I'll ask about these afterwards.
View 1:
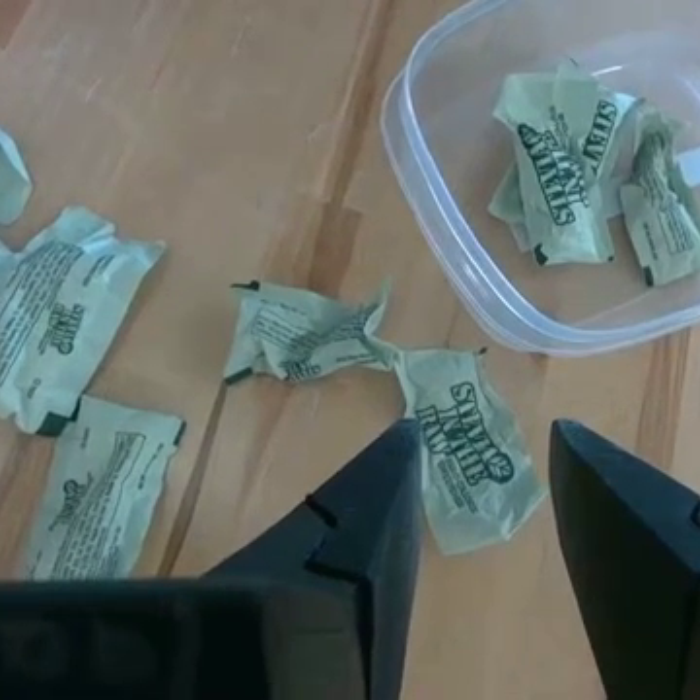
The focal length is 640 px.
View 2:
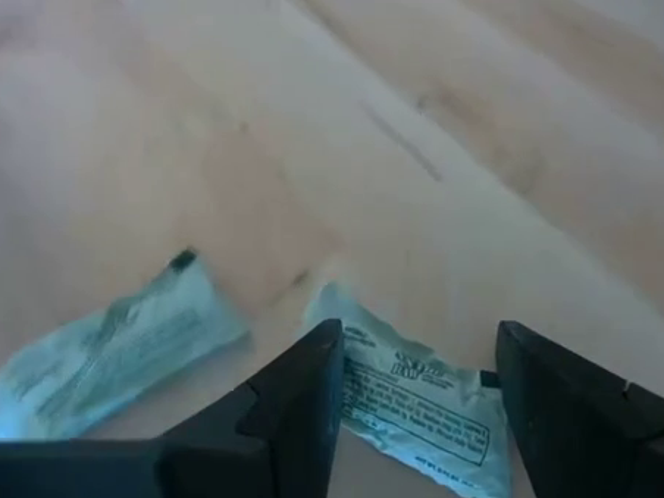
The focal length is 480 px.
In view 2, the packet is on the left.
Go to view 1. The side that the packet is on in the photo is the right.
